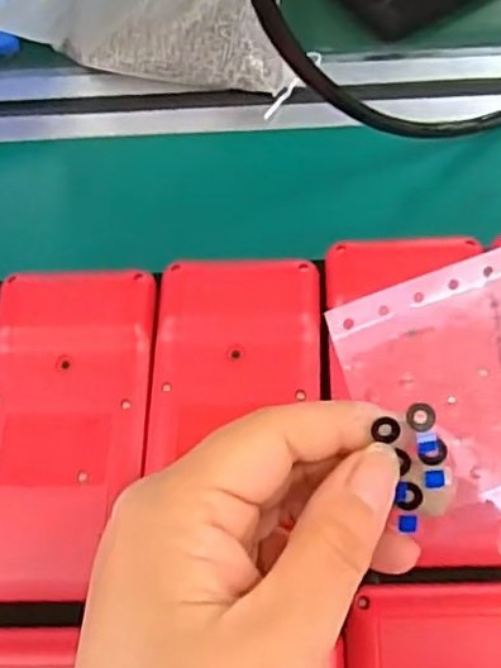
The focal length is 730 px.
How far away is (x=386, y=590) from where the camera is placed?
23.9cm

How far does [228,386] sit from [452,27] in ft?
0.744

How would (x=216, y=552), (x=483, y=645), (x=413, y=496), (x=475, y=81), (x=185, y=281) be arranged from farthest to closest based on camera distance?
(x=475, y=81), (x=185, y=281), (x=483, y=645), (x=413, y=496), (x=216, y=552)

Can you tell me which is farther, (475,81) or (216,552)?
(475,81)

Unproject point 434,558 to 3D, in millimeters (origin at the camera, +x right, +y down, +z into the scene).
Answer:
(59, 71, 238)

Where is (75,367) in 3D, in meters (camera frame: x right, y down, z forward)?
(-0.065, 0.012, 0.279)

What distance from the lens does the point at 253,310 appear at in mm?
280

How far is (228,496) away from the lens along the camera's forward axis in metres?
0.179

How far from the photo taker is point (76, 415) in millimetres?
272

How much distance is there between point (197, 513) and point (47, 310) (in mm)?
141

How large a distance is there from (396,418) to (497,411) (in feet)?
0.094

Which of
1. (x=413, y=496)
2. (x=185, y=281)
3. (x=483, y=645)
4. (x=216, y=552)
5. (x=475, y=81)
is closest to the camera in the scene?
(x=216, y=552)

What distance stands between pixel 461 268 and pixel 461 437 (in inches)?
1.78

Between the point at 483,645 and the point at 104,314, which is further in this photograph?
the point at 104,314

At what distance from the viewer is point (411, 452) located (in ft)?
0.644

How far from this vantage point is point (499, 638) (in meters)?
0.232

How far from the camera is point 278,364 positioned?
0.274 m

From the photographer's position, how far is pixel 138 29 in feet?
1.148

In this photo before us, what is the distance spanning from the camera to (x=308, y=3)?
0.369 m

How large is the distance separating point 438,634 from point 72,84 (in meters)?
0.299

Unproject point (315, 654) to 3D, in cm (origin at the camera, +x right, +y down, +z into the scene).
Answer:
(1.5, 7.1, 16.8)

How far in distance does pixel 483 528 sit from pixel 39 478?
153mm
